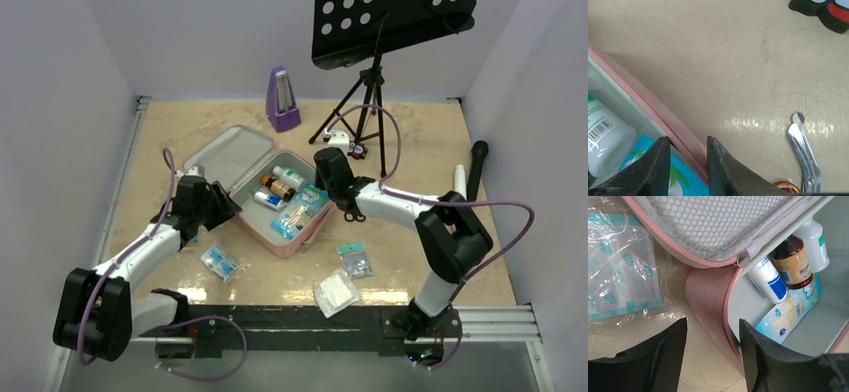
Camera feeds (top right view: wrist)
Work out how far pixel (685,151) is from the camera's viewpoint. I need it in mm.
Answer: 136 millimeters
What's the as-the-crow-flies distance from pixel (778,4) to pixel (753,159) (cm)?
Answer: 14.0 centimeters
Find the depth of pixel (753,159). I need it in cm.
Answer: 22.3 centimeters
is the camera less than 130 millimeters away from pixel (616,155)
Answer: no
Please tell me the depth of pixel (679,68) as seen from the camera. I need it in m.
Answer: 0.235 meters
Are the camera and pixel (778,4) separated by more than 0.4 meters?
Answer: no
